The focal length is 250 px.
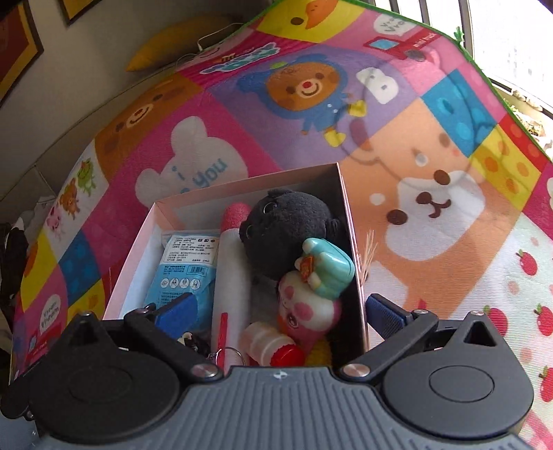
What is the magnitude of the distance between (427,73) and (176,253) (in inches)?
14.42

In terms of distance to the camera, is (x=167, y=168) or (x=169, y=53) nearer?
(x=167, y=168)

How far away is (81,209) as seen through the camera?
1.070 feet

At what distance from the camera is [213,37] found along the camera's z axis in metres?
0.542

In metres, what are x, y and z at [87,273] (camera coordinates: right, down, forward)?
(-0.301, 0.062, 0.319)

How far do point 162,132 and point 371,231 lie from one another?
0.281m

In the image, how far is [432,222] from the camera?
8.97 inches

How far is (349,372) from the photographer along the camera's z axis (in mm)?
57

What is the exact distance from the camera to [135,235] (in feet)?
1.027

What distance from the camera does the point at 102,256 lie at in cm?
31.9

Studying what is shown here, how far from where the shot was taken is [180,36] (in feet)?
2.022

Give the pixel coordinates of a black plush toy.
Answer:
(286,225)

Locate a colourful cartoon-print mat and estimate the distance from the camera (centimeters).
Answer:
(397, 145), 26.7 centimeters

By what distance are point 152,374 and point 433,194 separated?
0.294 meters

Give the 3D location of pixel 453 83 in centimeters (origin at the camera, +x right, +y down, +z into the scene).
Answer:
(23.5, -20.4, 24.5)

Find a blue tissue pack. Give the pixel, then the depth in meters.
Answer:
[186,266], 0.214 meters

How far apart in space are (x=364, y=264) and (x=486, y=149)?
0.805 feet

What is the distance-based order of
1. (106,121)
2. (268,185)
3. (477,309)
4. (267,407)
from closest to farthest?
(267,407), (477,309), (268,185), (106,121)

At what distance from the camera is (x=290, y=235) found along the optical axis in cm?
16.7

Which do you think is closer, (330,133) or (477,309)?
(477,309)
